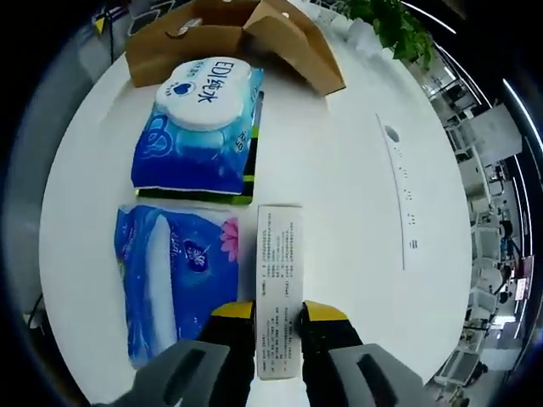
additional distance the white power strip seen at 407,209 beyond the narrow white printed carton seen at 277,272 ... 141 mm
